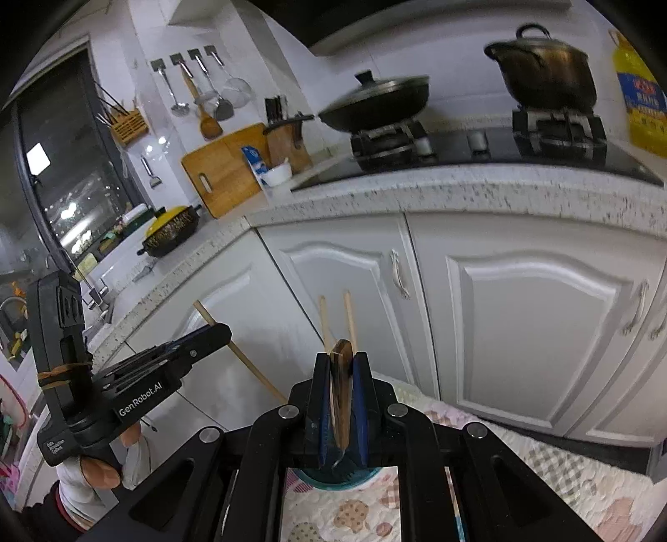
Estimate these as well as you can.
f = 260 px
Seen from the camera, the flat brown utensil handle @ column 341, row 396 lies at a depth of 0.115 metres.
The surface at column 422, row 244 has a depth from the camera of 0.397 metres.
Along the camera's viewing axis, the surface at column 129, row 260 is 0.814 metres out.
